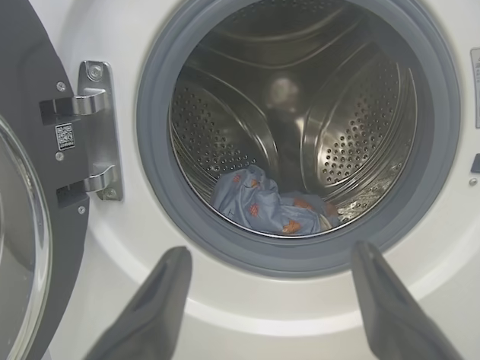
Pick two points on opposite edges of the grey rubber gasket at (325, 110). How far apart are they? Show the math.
Physical size ≈ 31.9 cm
Edges: (137, 136), (458, 92)
Apparent size = √((458 − 137)² + (136 − 92)²) = 324 px
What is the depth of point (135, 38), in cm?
33.4
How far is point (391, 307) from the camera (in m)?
0.07
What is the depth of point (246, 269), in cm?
45.2
